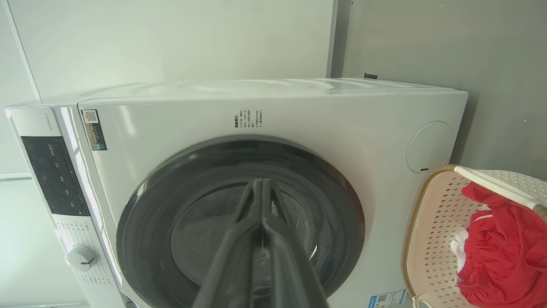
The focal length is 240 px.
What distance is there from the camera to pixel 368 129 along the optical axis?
0.456 m

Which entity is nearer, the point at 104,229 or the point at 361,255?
the point at 104,229

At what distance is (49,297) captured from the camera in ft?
3.746

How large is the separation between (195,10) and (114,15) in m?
0.282

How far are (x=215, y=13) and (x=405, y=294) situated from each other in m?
1.119

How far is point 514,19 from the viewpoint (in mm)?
408

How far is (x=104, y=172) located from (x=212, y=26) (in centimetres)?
73.4

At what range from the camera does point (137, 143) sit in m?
0.401

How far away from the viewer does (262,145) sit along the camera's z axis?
1.356 feet

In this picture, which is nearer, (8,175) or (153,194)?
(153,194)

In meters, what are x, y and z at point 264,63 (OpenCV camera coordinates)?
(-0.036, -0.362, 1.015)

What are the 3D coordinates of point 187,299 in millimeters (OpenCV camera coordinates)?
(-194, 324, 500)

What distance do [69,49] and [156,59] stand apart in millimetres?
303

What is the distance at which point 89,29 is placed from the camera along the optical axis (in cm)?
87.7

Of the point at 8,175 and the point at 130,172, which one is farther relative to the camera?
the point at 8,175

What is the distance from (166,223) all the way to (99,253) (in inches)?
7.80

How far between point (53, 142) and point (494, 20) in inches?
32.50

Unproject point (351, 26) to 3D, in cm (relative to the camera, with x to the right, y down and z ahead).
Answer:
(31.2, -50.8, 101.2)

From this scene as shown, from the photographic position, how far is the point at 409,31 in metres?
0.674

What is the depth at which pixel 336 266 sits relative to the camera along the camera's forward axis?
1.709 feet

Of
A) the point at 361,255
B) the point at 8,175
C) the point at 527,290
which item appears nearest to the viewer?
the point at 527,290

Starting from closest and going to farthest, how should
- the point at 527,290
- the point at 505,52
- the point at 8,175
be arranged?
the point at 527,290
the point at 505,52
the point at 8,175

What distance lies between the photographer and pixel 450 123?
1.568 feet
